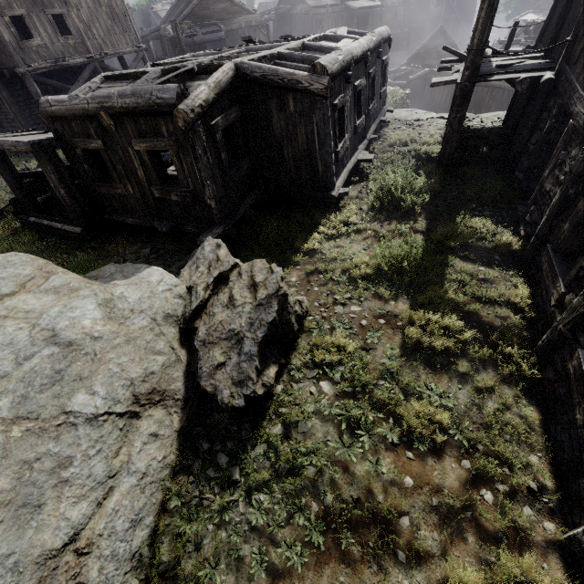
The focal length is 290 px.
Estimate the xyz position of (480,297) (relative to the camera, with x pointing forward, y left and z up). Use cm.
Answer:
(566, -365, -11)

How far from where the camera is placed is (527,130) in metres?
9.05

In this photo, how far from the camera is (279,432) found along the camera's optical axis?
13.8 feet

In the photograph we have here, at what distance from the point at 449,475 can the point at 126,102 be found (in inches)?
351

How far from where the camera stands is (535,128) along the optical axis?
27.0 ft

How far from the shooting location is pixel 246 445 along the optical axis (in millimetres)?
4168

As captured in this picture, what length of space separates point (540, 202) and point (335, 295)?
4.89 metres

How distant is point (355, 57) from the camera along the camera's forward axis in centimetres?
845

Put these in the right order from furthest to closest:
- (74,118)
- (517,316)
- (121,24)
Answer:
1. (121,24)
2. (74,118)
3. (517,316)

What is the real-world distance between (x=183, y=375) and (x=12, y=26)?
21.5m

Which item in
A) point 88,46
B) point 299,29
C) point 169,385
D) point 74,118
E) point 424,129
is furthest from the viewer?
point 299,29

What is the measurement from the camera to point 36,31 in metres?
15.6

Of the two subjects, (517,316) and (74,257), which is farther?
(74,257)

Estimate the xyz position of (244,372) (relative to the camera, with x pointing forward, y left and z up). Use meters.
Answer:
(4.11, 0.67, -1.14)

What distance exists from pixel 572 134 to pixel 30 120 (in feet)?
83.0

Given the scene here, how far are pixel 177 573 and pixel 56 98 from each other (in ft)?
32.7

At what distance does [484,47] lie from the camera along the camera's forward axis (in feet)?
25.1

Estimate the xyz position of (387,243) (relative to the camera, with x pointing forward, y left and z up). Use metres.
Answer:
(7.29, -2.38, 1.22)

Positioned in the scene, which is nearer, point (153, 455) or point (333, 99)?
point (153, 455)

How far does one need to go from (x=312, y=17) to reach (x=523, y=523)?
4776 cm

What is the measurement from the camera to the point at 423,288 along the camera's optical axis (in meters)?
5.88

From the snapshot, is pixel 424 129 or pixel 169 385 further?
pixel 424 129

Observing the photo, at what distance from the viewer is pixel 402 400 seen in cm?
439
